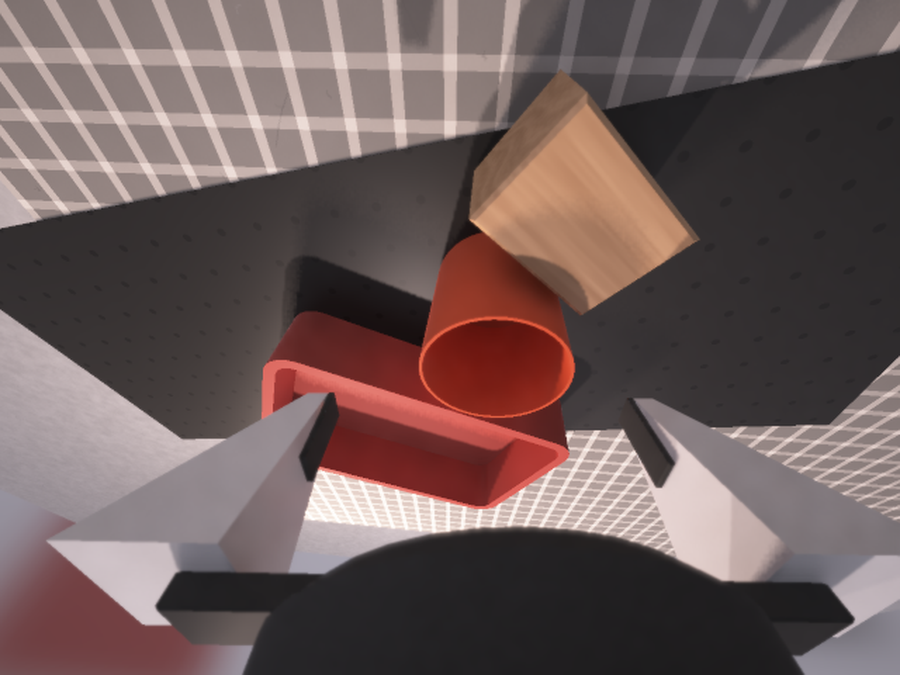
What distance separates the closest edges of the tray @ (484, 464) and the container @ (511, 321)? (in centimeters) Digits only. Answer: 3.4
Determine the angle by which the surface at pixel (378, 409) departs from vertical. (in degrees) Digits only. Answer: 90
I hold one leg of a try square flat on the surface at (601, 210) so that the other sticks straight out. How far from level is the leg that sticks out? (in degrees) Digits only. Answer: 90
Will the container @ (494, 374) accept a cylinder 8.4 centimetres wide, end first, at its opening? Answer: No.
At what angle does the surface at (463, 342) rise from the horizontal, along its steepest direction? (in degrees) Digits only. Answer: 89
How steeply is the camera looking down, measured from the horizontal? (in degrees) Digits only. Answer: 46
